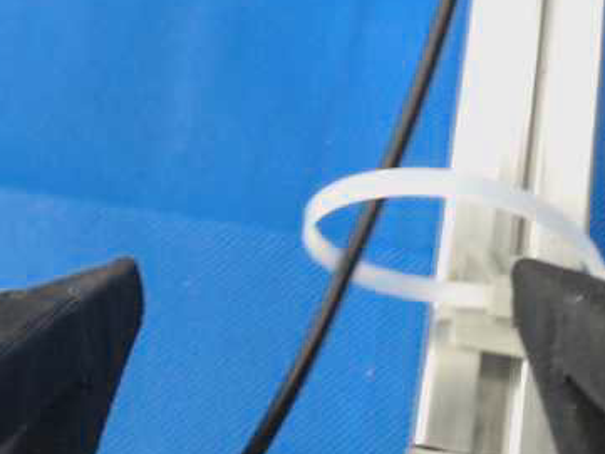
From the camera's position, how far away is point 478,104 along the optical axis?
0.777ft

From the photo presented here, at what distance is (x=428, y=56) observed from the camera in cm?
27.4

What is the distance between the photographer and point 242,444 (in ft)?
0.78

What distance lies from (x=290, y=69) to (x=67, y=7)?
0.205ft

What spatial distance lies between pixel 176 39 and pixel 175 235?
5.6 centimetres

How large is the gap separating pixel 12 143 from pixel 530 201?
14.7 cm

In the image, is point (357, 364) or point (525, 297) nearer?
point (525, 297)

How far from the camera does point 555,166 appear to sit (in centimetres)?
23.1

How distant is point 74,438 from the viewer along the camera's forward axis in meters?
0.13

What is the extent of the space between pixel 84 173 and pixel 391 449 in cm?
10.0

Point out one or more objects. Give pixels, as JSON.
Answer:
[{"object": "wire", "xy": [352, 253]}]

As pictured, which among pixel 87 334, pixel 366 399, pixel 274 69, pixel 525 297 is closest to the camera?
pixel 87 334

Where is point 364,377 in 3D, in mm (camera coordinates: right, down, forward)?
(14, 34, 242)

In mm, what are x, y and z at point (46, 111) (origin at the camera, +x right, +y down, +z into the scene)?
(-64, -29, 276)

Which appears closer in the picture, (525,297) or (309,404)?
(525,297)

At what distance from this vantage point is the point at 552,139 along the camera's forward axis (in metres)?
0.23

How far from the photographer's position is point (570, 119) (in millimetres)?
234

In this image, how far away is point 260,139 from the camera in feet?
0.88
